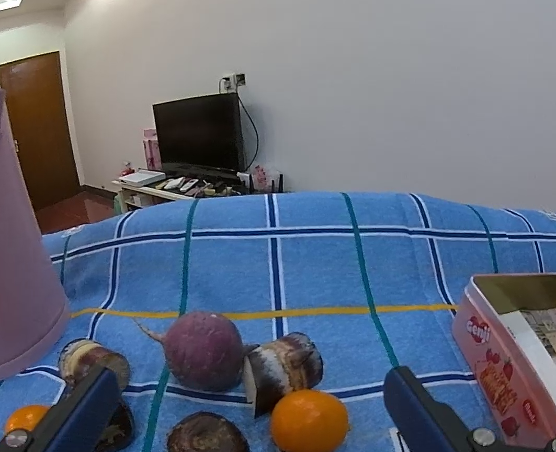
Measure the fruits at (x=308, y=422) to the purple radish at (x=203, y=350), straight line.
69 mm
Could you work out the distance between the blue towel at (x=311, y=277) and the point at (x=189, y=145)?
1811 mm
How far into the scene is the purple radish at (x=203, y=350), counting from the camera?
161 mm
What's the extra depth of the point at (x=70, y=189) beyond the point at (x=210, y=213)?
3341 mm
Tell me: the point at (x=231, y=19) or the fruits at (x=308, y=422), which is nearer the camera?
the fruits at (x=308, y=422)
Give me the depth of the point at (x=346, y=443).
141 mm
What's the distance from my viewpoint to the blue towel at (x=311, y=277)?
270 mm
